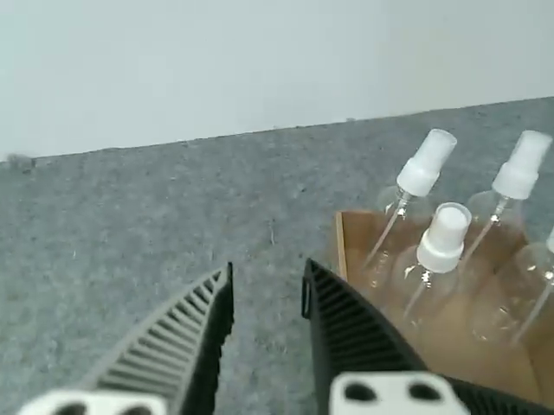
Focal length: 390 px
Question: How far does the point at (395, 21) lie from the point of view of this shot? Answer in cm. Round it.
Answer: 44 cm

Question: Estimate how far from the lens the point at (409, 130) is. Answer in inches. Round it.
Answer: 20 in

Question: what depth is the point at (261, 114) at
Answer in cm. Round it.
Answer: 53 cm

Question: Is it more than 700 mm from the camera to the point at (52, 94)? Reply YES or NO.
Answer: NO

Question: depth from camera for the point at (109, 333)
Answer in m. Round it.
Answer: 0.34 m

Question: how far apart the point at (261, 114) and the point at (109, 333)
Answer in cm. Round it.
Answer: 33 cm

